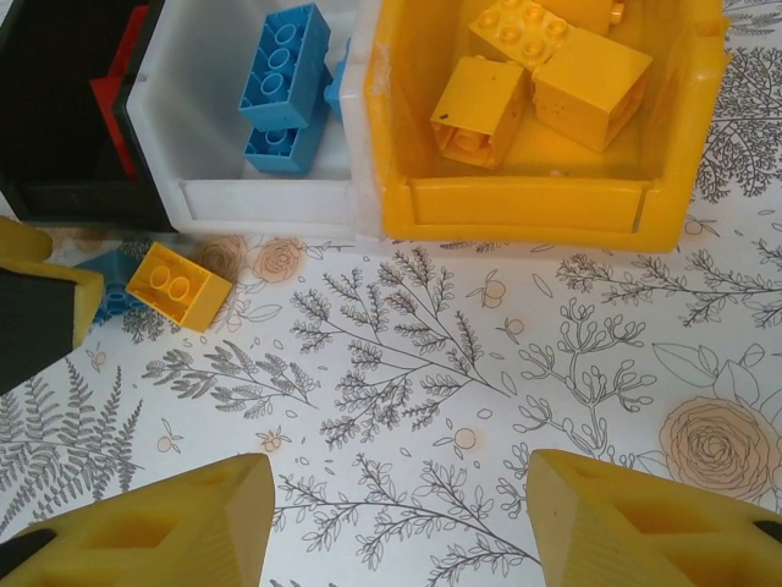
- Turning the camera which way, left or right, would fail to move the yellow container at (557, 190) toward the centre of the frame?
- left
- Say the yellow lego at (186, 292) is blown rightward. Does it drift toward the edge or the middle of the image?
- the middle
